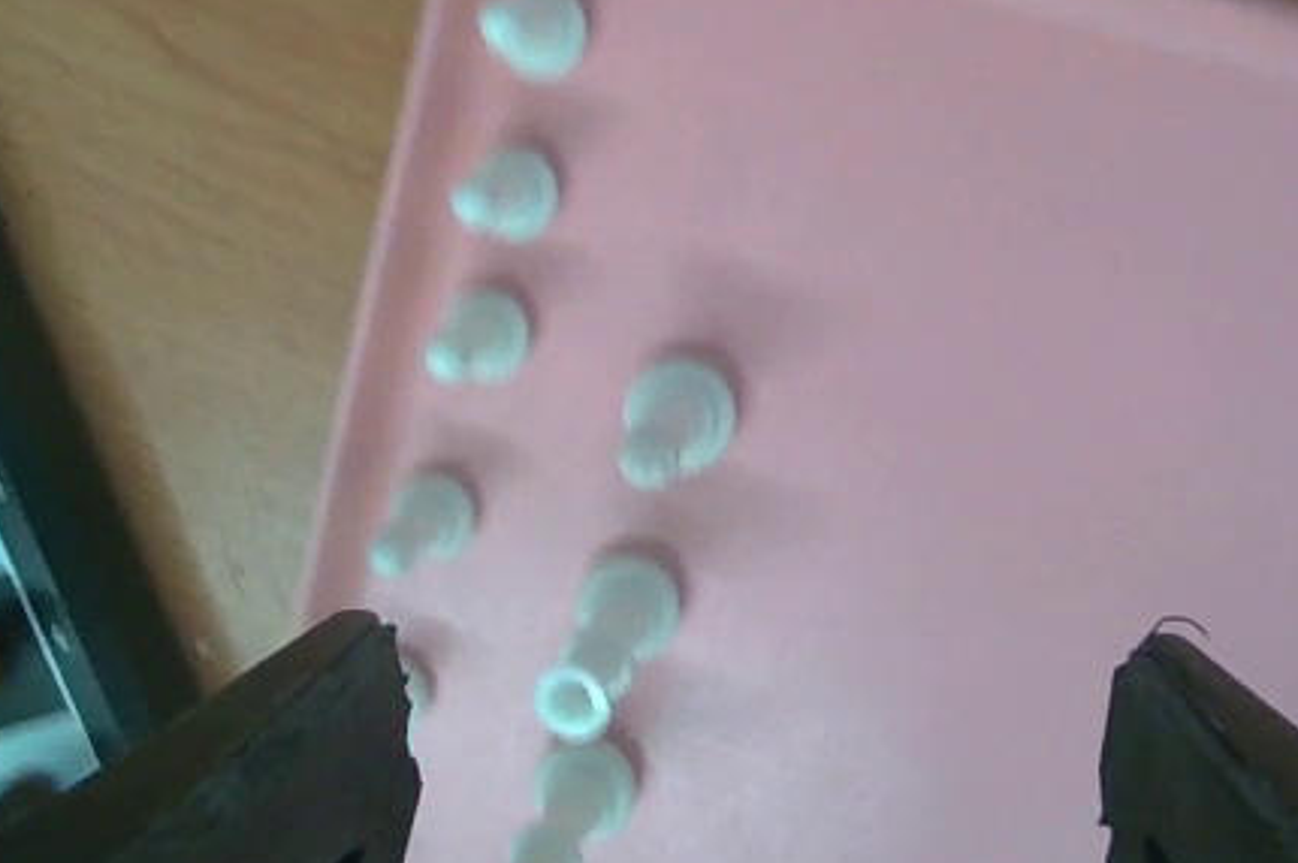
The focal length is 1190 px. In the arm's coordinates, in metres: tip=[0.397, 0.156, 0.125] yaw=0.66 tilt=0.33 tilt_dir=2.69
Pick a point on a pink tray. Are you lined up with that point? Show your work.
Pink tray: pixel (1136, 291)
Where the gripper would land: (868, 371)
Gap right in the picture ≈ 0.044 m
Gap up in the picture ≈ 0.015 m
Picture right, in the arm's axes = (cos(yaw), sin(yaw)) = (cos(0.66), sin(0.66)) = (0.790, 0.613)
Picture up, in the arm's axes = (-sin(yaw), cos(yaw)) = (-0.613, 0.790)
Move = gap right * picture right + gap up * picture up = 0.044 * (0.790, 0.613) + 0.015 * (-0.613, 0.790) = (0.026, 0.039) m
Goal = tip + move = (0.397, 0.156) + (0.026, 0.039) = (0.423, 0.195) m
Distance to move = sqrt(0.026^2 + 0.039^2) = 0.047 m
Lined up (within 0.02 m)? 0.047 >= 0.02, so no
